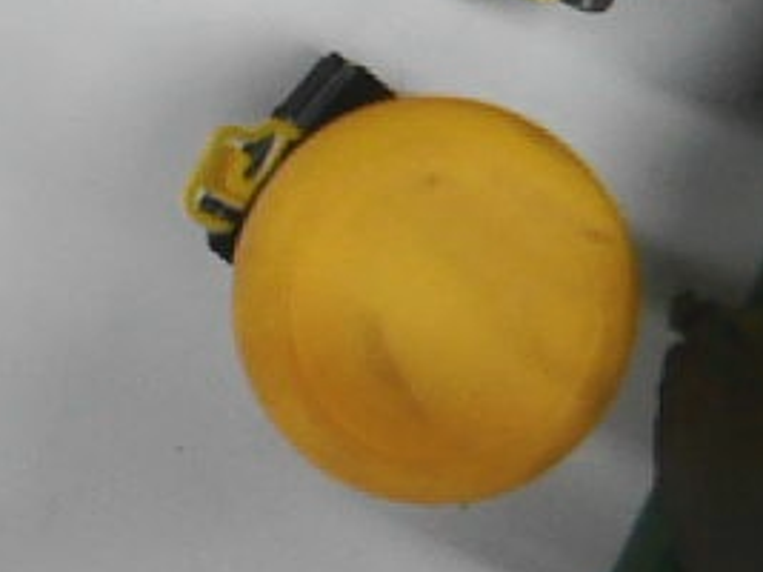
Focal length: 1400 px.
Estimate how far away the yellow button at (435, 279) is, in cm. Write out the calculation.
Real size ≈ 3.7 cm
Edges: (435, 101), (435, 501)
Size in pixels = 501 - 101 = 400 px
Depth = focal length × real size / size in pixels = 1400 × 3.7 / 400 = 12.9 cm
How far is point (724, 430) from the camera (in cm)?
11.1
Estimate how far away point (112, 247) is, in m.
0.203
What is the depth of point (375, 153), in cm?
12.9
